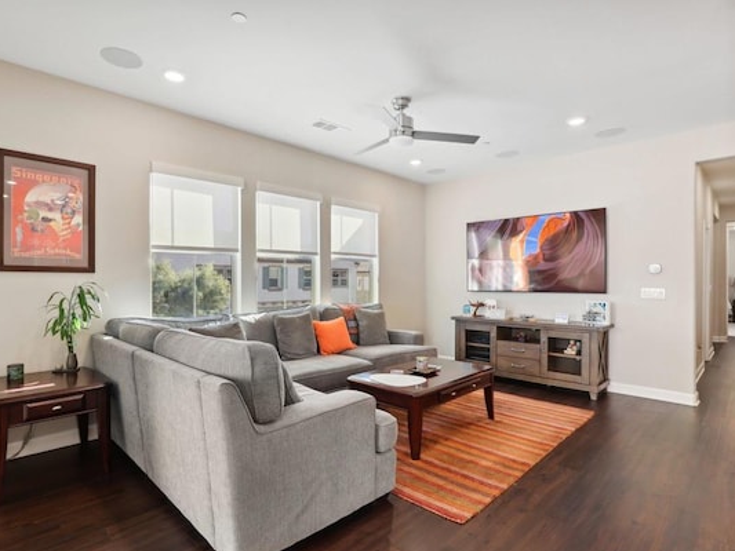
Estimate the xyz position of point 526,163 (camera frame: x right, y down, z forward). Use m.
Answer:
(2.16, -1.54, 5.81)

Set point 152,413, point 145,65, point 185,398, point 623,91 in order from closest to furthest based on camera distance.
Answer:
point 185,398 → point 152,413 → point 145,65 → point 623,91

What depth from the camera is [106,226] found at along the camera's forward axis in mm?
3450

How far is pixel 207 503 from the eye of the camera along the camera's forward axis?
188 centimetres

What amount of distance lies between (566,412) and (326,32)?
4045 mm

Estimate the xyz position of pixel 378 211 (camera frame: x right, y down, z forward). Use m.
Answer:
(0.15, -0.94, 6.07)

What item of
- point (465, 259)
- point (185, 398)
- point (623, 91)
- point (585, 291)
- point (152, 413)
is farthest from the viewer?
point (465, 259)

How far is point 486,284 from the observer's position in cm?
617

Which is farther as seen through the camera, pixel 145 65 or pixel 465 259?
pixel 465 259

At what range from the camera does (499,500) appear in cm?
251

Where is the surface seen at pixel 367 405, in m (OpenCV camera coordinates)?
(-0.01, 0.74, 2.32)

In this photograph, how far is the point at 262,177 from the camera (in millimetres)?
4635

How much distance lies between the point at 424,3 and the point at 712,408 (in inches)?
188

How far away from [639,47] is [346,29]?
2002 mm

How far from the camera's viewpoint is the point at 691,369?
4569 mm

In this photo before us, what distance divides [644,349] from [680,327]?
17.0 inches

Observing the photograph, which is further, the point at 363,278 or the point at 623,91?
the point at 363,278

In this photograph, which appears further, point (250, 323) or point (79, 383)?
point (250, 323)

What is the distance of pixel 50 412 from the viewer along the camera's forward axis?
2.51 m

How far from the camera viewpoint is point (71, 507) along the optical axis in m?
2.32

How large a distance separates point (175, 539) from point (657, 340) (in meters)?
5.11

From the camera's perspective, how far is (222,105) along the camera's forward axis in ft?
12.4

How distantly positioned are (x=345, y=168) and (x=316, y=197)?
2.38ft
